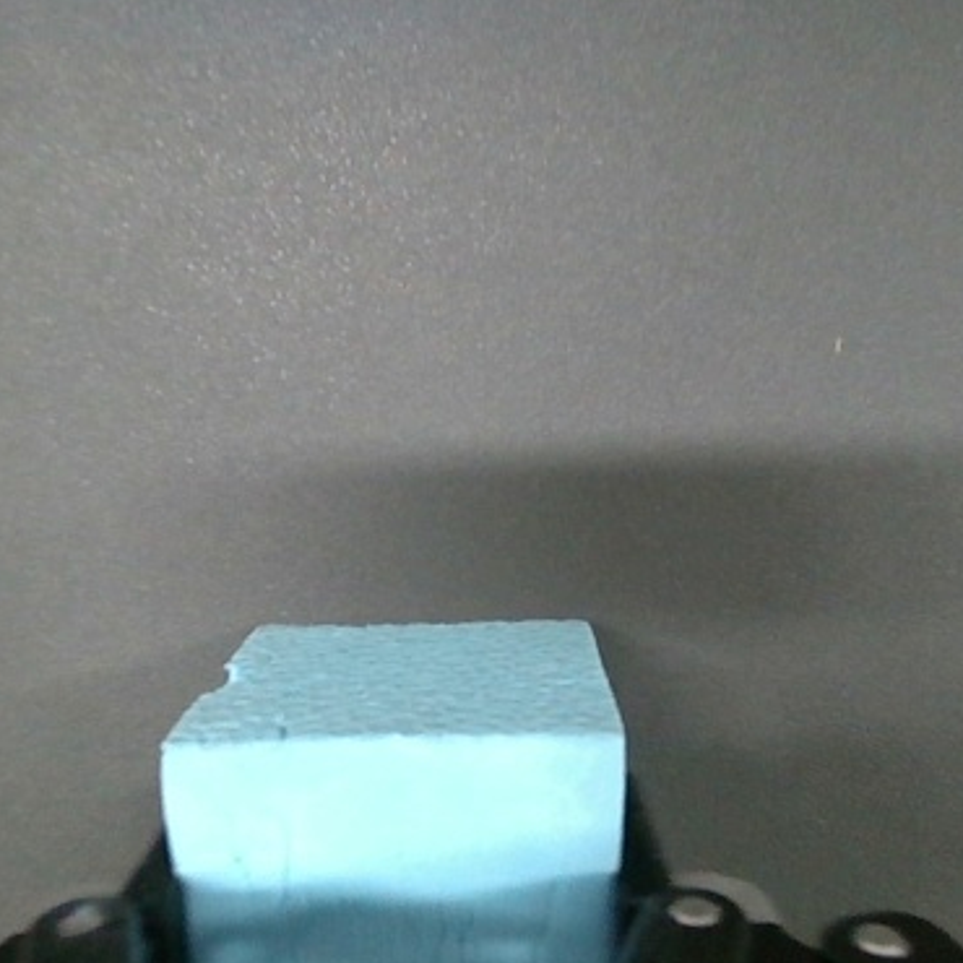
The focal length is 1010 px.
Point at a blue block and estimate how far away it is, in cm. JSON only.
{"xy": [396, 800], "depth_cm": 12.3}
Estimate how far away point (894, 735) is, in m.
0.176
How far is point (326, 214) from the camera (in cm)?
16.8
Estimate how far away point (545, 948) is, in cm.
12.7
